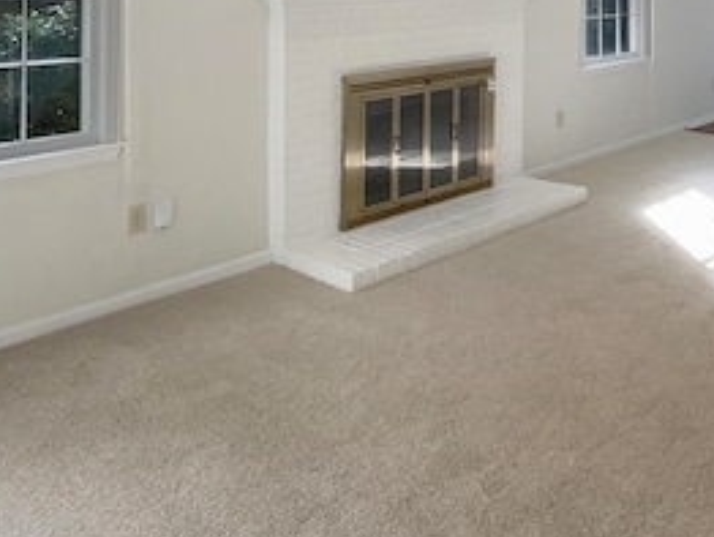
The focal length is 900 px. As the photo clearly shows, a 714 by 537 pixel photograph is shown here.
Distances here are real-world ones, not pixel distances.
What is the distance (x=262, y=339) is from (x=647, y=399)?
4.95 feet

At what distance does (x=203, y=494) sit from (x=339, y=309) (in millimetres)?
1413

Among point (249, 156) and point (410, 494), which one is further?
point (249, 156)

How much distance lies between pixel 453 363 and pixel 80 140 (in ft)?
5.96

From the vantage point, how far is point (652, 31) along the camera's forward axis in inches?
270

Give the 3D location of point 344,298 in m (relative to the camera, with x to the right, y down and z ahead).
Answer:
(-0.04, 0.12, 4.10)

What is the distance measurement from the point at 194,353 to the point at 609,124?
4234 millimetres

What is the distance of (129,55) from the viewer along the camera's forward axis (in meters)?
3.88

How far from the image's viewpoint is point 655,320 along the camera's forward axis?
3618 millimetres

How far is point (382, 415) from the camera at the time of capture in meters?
3.02

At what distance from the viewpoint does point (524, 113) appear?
5.91 m

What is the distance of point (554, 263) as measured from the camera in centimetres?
437

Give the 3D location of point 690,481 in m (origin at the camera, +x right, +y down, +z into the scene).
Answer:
(0.92, 0.58, 2.48)

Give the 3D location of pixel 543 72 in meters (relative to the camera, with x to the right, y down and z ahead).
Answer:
(1.29, -1.35, 6.02)

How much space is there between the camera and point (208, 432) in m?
3.01

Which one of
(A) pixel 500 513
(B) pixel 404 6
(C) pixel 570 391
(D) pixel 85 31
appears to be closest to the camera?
(A) pixel 500 513

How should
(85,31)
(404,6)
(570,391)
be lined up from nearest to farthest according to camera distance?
(570,391) → (85,31) → (404,6)

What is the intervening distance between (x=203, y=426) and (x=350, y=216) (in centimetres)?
193

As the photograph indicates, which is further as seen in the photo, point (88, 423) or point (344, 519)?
point (88, 423)

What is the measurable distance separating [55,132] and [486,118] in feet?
8.32

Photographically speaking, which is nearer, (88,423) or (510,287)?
(88,423)

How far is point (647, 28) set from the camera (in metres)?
6.84

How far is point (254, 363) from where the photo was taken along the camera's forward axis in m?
3.49
